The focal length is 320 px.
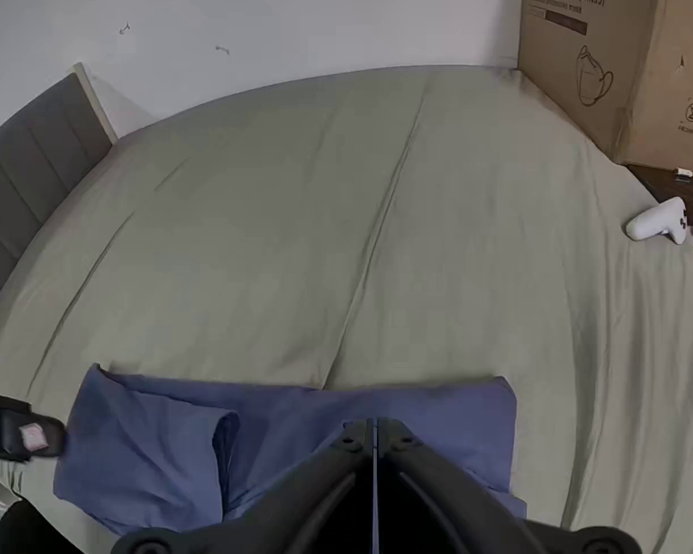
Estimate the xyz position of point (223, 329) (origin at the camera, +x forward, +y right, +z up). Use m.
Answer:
(0.334, -0.135, -0.056)

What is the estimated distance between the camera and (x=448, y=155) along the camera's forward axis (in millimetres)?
474

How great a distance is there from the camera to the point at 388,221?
394 mm

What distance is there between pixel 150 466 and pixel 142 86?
1260 millimetres

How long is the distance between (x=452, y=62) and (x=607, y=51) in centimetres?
56.2

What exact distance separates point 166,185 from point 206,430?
53.8cm

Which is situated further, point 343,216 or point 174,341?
point 343,216

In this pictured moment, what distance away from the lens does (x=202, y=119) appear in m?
0.841

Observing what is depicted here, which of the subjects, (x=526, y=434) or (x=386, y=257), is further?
(x=386, y=257)

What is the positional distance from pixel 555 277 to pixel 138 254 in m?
0.587

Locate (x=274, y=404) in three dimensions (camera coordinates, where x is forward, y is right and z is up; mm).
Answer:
(265, -64, -111)

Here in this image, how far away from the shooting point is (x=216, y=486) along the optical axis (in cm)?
21.1

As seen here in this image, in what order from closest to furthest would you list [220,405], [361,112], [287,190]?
[220,405]
[287,190]
[361,112]

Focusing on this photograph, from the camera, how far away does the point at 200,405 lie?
0.881 feet

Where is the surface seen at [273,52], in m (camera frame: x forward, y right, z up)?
(0.859, -0.244, 0.714)

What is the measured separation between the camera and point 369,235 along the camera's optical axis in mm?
383

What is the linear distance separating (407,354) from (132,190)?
0.711 metres

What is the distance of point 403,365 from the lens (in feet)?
0.899

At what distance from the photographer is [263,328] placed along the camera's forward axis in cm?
32.5

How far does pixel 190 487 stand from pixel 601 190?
62.9 cm

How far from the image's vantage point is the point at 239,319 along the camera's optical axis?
0.339 meters

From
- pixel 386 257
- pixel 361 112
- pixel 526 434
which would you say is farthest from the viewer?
pixel 361 112

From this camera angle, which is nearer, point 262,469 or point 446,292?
point 262,469
